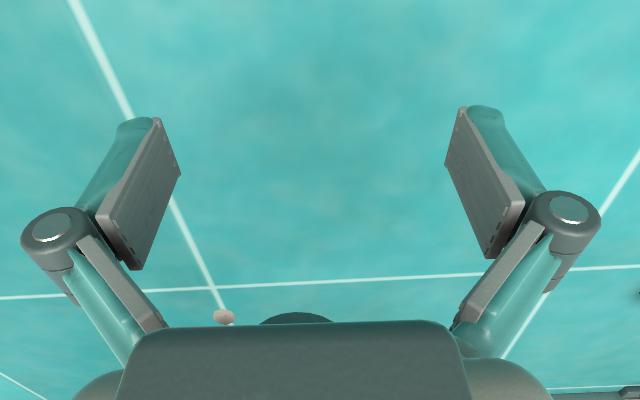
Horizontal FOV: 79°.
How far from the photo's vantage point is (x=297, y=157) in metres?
0.314

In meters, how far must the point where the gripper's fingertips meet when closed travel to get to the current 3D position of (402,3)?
0.146

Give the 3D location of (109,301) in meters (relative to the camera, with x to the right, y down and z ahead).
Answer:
(-0.043, 0.021, 0.079)

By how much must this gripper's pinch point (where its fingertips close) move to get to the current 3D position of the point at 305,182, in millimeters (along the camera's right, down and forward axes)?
(-9, 6, 199)

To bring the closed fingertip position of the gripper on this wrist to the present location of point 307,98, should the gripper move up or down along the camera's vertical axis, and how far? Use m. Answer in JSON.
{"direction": "up", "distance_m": 0.051}

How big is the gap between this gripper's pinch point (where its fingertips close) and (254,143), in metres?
0.176

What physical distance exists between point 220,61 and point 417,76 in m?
0.133

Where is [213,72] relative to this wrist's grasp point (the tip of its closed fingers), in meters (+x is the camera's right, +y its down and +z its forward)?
(-0.068, -0.065, 0.125)

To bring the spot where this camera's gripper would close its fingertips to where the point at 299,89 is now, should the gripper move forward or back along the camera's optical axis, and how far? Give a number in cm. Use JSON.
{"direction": "forward", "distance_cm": 13.5}

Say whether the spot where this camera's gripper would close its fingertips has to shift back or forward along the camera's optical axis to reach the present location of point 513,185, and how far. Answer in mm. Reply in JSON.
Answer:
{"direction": "back", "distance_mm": 36}

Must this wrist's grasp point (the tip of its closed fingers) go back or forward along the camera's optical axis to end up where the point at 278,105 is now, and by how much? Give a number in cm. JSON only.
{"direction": "forward", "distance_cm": 14.4}

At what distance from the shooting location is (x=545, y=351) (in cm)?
59.7

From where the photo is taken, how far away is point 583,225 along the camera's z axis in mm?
88

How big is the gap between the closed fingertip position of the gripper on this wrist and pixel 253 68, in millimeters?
146

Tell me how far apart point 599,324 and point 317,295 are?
0.399 metres

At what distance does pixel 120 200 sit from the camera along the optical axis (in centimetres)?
10.1

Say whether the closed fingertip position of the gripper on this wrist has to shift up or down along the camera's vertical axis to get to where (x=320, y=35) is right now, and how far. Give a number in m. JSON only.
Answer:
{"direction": "up", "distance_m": 0.083}

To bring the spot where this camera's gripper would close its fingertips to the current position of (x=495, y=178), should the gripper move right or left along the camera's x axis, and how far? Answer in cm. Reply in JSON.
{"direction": "right", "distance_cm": 5.0}

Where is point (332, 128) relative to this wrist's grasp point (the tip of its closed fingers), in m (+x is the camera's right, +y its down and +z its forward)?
(0.013, -0.033, 0.159)

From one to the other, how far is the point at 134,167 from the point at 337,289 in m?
0.374
